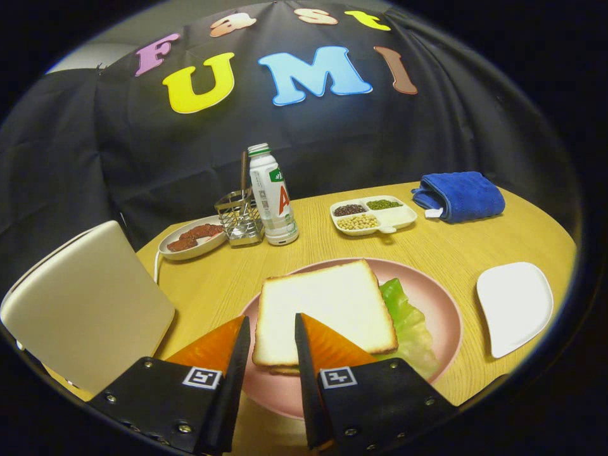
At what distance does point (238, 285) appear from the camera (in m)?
0.294

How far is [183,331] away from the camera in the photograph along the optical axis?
0.670ft

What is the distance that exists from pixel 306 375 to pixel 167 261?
0.463 meters

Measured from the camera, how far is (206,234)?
1.604ft

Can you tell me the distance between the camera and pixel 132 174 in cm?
65.3

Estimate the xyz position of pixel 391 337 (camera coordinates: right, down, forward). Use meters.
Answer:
(0.067, 0.090, 0.122)

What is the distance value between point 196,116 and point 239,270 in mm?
692

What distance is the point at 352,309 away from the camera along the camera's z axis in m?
0.153

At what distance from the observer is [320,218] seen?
19.49 inches

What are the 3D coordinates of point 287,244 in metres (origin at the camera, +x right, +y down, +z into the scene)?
(-0.032, 0.036, 0.400)

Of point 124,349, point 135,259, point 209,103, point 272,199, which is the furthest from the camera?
point 209,103

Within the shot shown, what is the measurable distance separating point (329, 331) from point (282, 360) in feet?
0.160

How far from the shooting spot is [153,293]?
0.190 m

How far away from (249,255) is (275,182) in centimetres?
16.4

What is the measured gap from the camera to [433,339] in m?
0.135

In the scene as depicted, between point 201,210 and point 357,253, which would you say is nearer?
point 357,253

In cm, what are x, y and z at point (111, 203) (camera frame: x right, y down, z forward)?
(-91.4, -15.3, 67.2)

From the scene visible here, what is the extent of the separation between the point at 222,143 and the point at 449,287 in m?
0.787

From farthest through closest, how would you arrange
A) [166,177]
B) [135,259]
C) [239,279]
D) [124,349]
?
[166,177]
[239,279]
[135,259]
[124,349]

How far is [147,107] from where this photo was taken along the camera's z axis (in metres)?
0.537

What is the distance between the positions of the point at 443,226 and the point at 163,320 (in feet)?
1.623

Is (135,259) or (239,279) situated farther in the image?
(239,279)

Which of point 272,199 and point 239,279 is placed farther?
point 272,199
